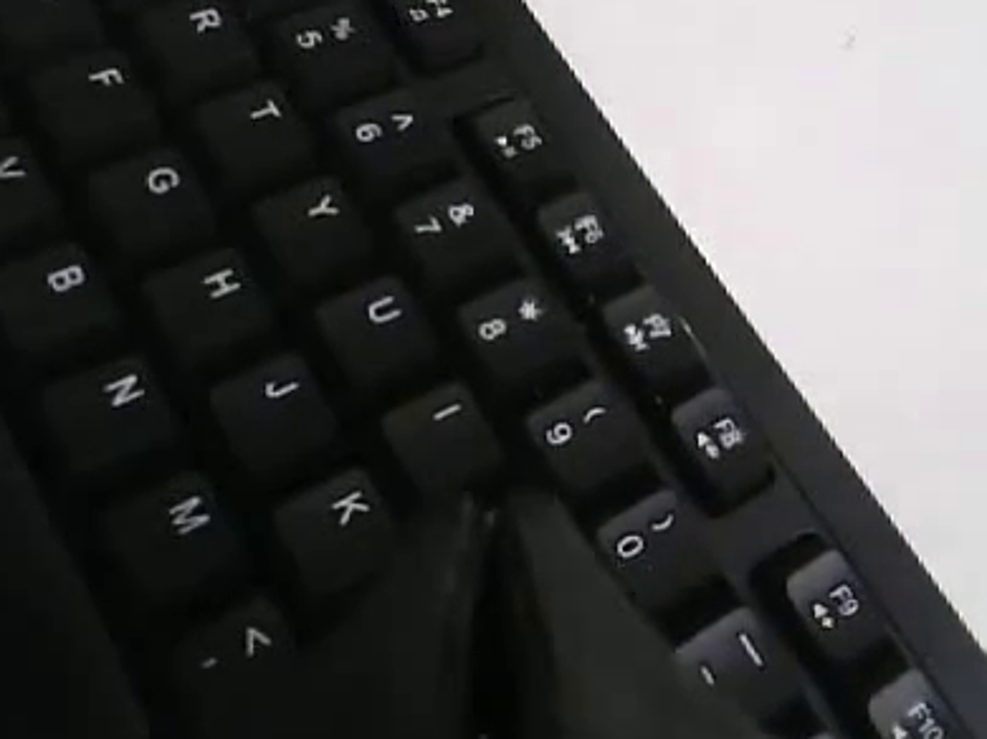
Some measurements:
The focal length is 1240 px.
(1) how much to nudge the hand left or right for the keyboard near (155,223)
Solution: 46 mm left
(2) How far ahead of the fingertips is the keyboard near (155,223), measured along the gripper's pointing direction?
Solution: about 72 mm
